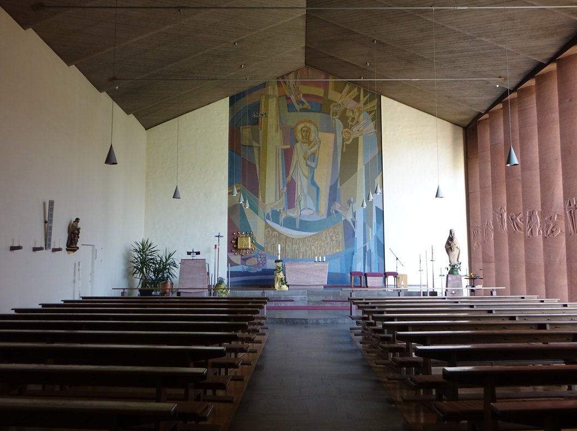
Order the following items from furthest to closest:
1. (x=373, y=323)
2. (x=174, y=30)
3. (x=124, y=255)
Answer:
1. (x=124, y=255)
2. (x=174, y=30)
3. (x=373, y=323)

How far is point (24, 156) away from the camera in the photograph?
812 cm

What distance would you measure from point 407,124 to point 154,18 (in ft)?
28.2

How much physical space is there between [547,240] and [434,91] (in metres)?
5.32

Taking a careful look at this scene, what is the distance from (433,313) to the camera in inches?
217

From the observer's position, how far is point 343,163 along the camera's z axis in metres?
15.3

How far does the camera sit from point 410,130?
1542cm

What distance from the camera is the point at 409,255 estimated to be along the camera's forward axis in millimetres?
14987

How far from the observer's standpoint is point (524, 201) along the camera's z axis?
11479 mm

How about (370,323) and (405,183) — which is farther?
(405,183)

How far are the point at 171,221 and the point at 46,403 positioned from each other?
13783 mm

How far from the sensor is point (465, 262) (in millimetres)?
15081

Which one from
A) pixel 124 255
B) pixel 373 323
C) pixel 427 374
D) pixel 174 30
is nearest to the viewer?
pixel 427 374

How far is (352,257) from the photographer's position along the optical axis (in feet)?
49.0

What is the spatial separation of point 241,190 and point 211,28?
219 inches

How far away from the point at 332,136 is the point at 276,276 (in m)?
5.00

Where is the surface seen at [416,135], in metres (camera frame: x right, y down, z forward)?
(3.87, -2.42, 15.40)

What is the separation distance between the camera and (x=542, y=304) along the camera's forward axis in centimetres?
695

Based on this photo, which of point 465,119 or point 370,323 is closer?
point 370,323

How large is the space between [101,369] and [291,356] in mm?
4434

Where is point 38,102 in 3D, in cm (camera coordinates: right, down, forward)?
(-417, -188, 858)

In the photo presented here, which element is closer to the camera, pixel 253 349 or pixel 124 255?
pixel 253 349

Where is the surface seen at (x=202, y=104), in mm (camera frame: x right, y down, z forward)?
(-2597, -3351, 15430)
